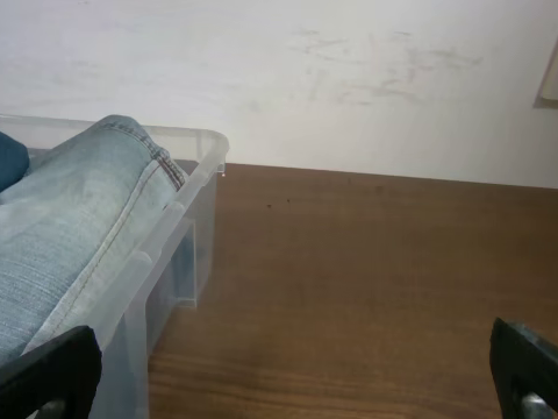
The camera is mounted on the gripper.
Find the distance between the point at (345,75) and the point at (306,302). Answer in cm. -> 35.2 centimeters
From this vantage point, how far off is the point at (91,346) (cm)? -> 8.6 centimeters
Nearer to camera: the point at (95,165), or the point at (506,99)? -> the point at (95,165)
